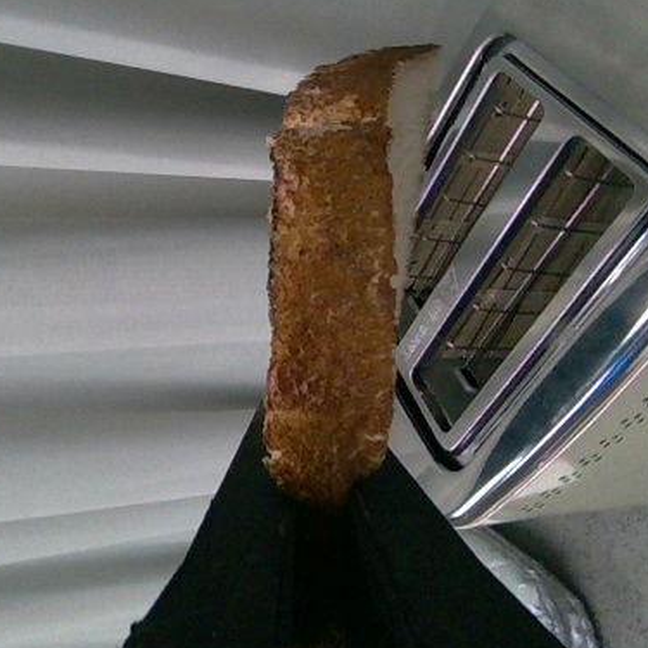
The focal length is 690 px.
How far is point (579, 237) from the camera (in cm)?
25.2
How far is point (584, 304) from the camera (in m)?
0.247
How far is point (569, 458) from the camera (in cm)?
27.6
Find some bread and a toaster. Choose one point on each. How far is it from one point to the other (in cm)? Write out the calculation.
Bread: at (348, 149), depth ≈ 7.7 cm
Toaster: at (590, 344), depth ≈ 24.4 cm
Gap in the image plane ≈ 12.4 cm
Depth gap = 24.4 − 7.7 = 16.7 cm
Total distance = √(gap in the image plane² + depth gap²) = √(12.4² + 16.7²) = 20.8 cm
